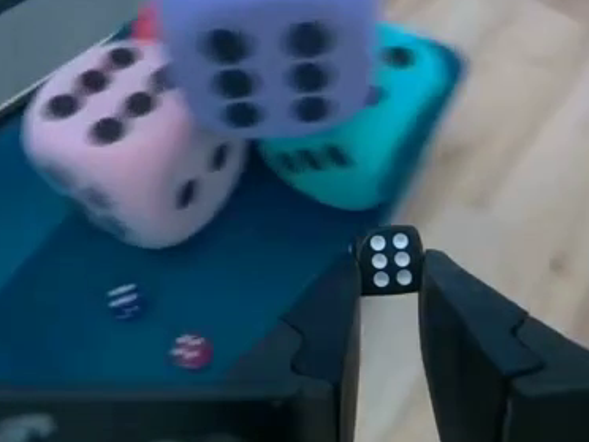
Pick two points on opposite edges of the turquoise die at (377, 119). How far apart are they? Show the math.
Real size ≈ 10.8 cm
Endpoints: (303, 192), (442, 56)
Size in pixels = √((442 - 303)² + (192 - 56)²) = 194 px
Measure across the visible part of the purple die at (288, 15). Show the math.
Real size ≈ 7.5 cm
Endpoints: (160, 15), (377, 15)
Size in pixels = 377 - 160 = 217 px
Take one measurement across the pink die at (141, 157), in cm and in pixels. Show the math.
Real size ≈ 10.4 cm
Endpoints: (63, 67), (202, 227)
Size in pixels = √((202 - 63)² + (227 - 67)²) = 212 px
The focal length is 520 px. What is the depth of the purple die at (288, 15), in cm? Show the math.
Distance = focal length × real size / size in pixels = 520 × 7.5 / 217 = 18.0 cm
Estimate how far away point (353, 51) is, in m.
0.189
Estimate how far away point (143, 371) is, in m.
0.249
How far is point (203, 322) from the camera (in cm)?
26.3
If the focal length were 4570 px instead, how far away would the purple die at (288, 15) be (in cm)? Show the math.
Distance = focal length × real size / size in pixels = 4570 × 7.5 / 217 = 157.9 cm
